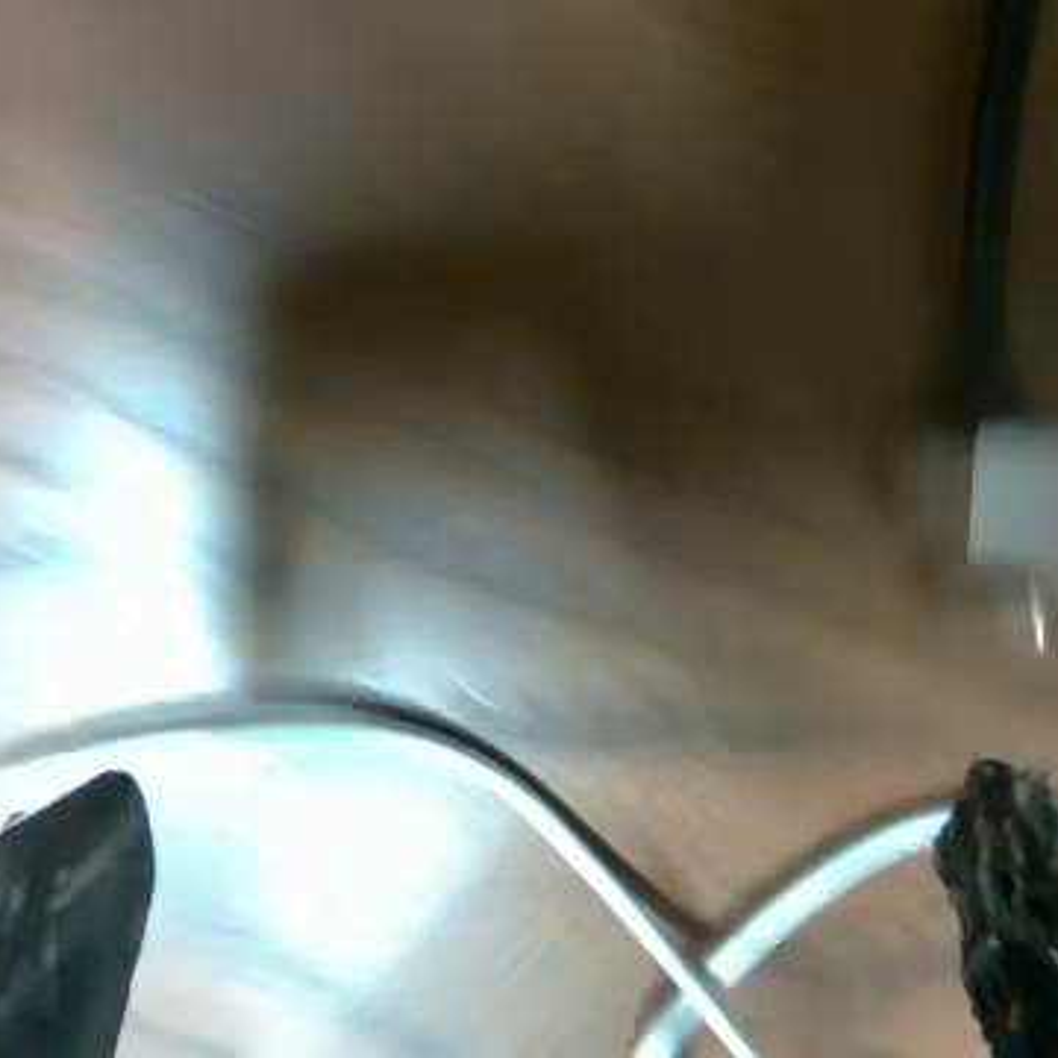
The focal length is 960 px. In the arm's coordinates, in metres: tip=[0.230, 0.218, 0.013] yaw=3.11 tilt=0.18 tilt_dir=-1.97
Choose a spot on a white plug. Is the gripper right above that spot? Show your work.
White plug: at (1024, 504)
Spot straight below the gripper: (518, 752)
Error right in the image ≈ 0.060 m
Error up in the image ≈ 0.032 m
Image right, in the arm's axes = (cos(yaw), sin(yaw)) = (cos(3.11), sin(3.11)) = (-1.000, 0.032)
Image up, in the arm's axes = (-sin(yaw), cos(yaw)) = (-0.032, -1.000)
Move = error right · image right + error up · image up = 0.060 · (-1.000, 0.032) + 0.032 · (-0.032, -1.000) = (-0.061, -0.030) m
Target = tip + move = (0.230, 0.218) + (-0.061, -0.030) = (0.169, 0.188) m
Distance to move = √((-0.061)² + (-0.030)²) = 0.068 m
Lined up (within 0.02 m)? 0.068 ≥ 0.02, so no
